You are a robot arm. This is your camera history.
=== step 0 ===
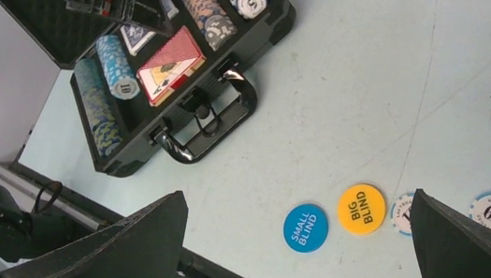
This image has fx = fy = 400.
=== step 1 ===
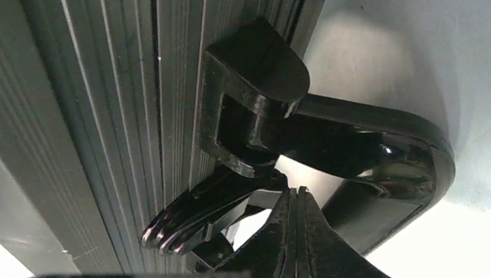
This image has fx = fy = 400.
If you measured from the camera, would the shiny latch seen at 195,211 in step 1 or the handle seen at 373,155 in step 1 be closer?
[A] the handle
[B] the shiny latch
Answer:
A
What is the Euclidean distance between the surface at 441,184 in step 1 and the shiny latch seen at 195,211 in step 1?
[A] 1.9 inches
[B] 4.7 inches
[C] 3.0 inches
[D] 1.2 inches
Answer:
C
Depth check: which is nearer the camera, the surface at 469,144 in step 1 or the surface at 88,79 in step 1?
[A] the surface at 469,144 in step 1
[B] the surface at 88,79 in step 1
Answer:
B
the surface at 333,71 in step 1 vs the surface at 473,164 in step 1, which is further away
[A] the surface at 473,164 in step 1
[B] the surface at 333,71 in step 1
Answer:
B
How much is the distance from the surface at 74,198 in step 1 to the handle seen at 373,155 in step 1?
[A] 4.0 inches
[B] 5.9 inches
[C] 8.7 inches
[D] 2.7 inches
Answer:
D
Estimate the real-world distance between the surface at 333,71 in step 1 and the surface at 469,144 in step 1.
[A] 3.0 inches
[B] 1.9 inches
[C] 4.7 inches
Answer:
B
